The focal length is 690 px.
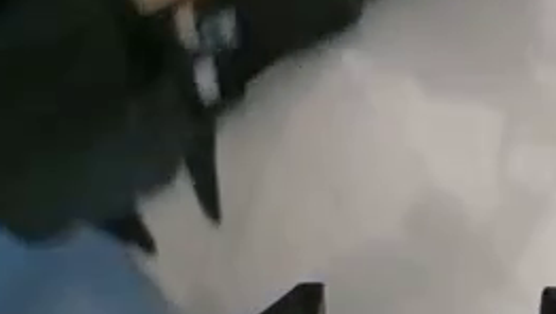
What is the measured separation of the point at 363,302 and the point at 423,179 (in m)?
0.063

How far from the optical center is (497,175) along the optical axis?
296 millimetres

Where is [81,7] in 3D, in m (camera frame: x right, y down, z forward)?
(-0.042, -0.033, 0.159)

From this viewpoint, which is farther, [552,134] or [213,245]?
[213,245]

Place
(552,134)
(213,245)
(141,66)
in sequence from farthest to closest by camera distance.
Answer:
(213,245)
(552,134)
(141,66)

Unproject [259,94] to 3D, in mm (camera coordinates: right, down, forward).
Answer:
(-9, -34, 386)

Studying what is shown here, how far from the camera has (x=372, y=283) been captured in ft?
0.984

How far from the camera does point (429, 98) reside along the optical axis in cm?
33.2

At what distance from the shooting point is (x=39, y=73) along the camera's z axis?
0.165 m

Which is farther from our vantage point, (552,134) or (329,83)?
(329,83)

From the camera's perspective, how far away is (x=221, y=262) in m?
0.343

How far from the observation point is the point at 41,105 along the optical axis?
0.167m

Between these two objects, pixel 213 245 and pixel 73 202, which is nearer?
pixel 73 202

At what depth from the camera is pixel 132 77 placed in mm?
167

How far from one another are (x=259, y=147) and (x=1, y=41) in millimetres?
212

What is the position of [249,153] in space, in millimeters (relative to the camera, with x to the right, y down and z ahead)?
(-14, -1, 368)

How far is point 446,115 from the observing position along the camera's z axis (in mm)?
323

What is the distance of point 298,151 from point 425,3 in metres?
0.104

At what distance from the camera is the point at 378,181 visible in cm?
32.3

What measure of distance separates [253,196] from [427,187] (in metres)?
0.091

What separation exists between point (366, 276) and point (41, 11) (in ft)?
0.622

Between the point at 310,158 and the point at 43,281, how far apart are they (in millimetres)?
141

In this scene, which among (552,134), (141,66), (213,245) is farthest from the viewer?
(213,245)
